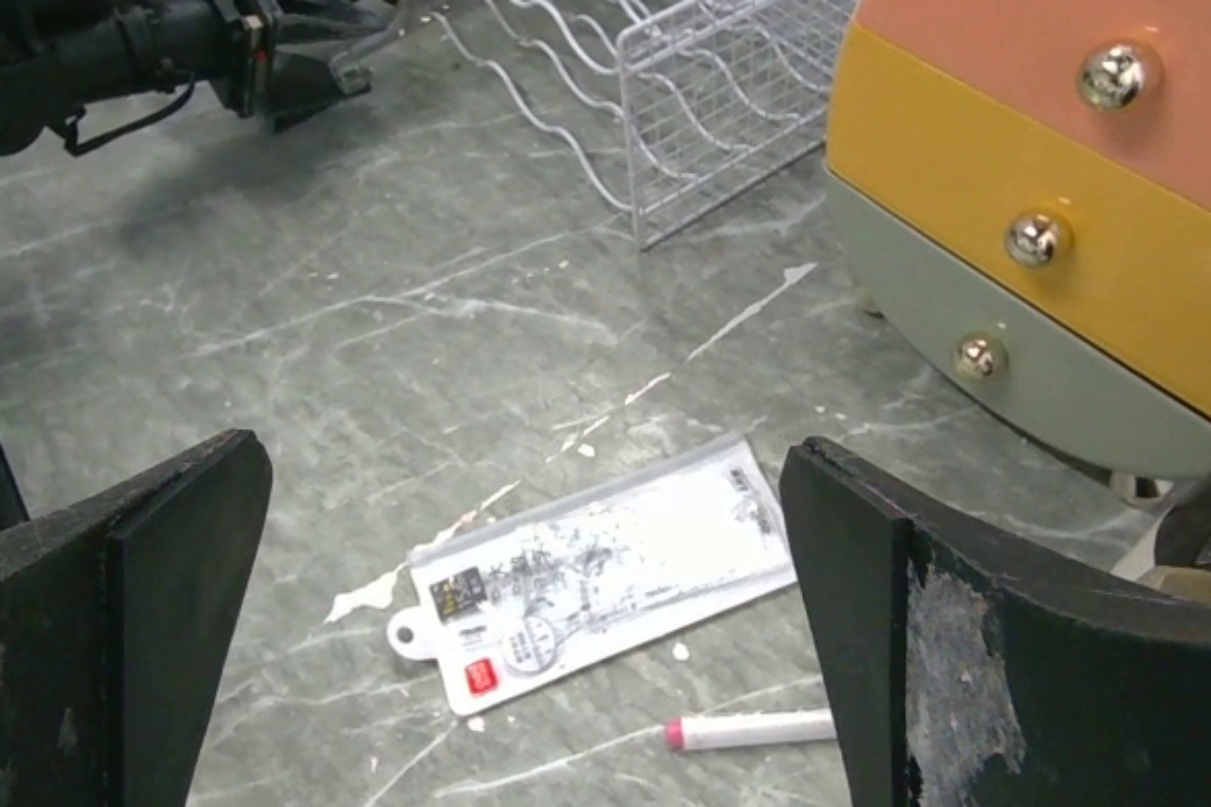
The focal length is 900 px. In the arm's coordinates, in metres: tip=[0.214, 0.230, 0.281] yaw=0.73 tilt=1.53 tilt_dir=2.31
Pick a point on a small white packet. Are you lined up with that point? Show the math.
Small white packet: at (599, 572)
Going straight down, the gripper lands at: (617, 794)
Error right in the image ≈ -0.005 m
Error up in the image ≈ 0.095 m
Image right, in the arm's axes = (cos(yaw), sin(yaw)) = (cos(0.73), sin(0.73)) = (0.745, 0.667)
Image up, in the arm's axes = (-sin(yaw), cos(yaw)) = (-0.667, 0.745)
Move = error right × image right + error up × image up = -0.005 × (0.745, 0.667) + 0.095 × (-0.667, 0.745) = (-0.067, 0.067) m
New position = tip + move = (0.214, 0.230) + (-0.067, 0.067) = (0.147, 0.297) m
Distance to move = √((-0.067)² + 0.067²) = 0.095 m
Lined up (within 0.02 m)? 0.095 ≥ 0.02, so no
